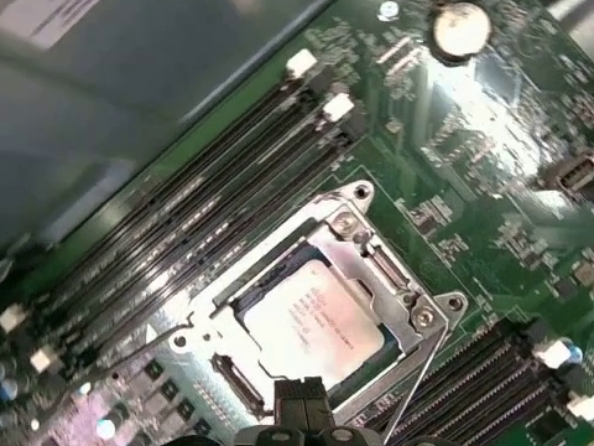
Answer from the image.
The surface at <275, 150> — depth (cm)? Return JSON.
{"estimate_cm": 19.1}
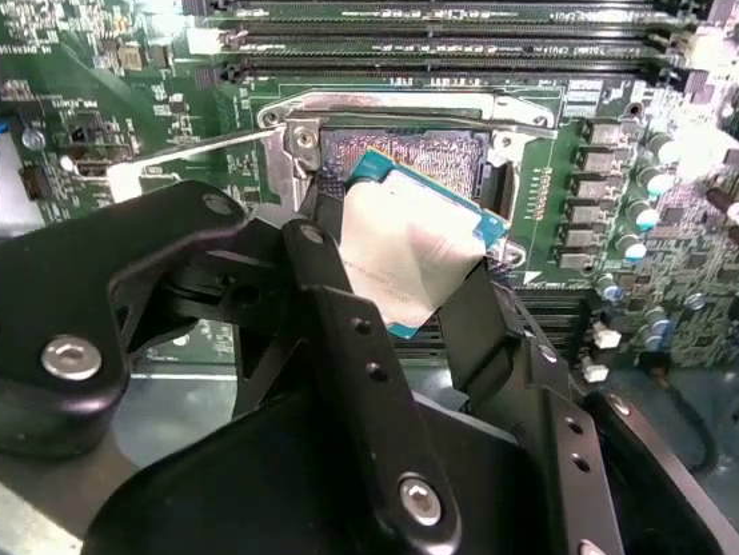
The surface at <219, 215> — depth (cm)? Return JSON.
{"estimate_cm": 10.1}
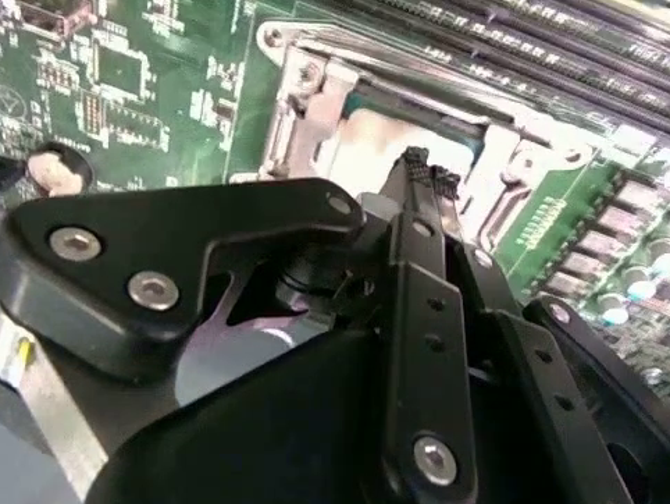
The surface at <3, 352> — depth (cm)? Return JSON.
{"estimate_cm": 7.9}
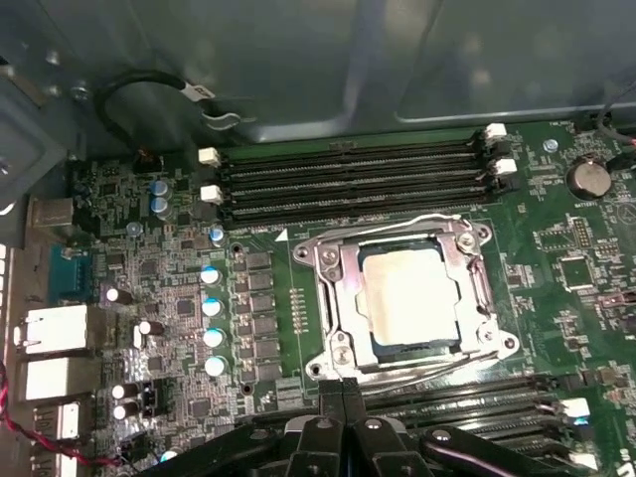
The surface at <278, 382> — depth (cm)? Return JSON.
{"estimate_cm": 18.0}
